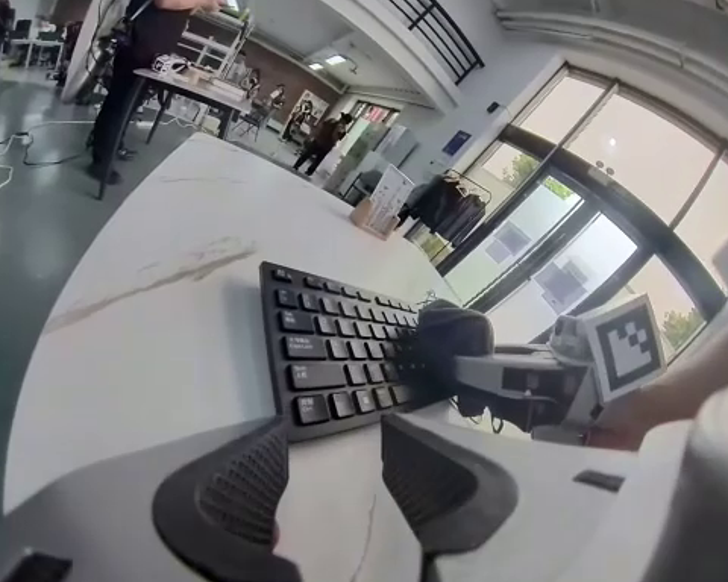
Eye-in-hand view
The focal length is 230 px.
**Where along the depth axis is the surface at column 251, row 225, counting from the camera in m? Number only.**
0.22

**Where along the depth axis is the surface at column 442, row 205, counting from the camera in m? Number only.**
2.98

**Where along the depth axis is the surface at column 379, row 275, counting from the camera in m? Number only.**
0.36

**Where along the depth axis is the surface at column 404, row 137, counting from the camera in m? Number only.**
3.77

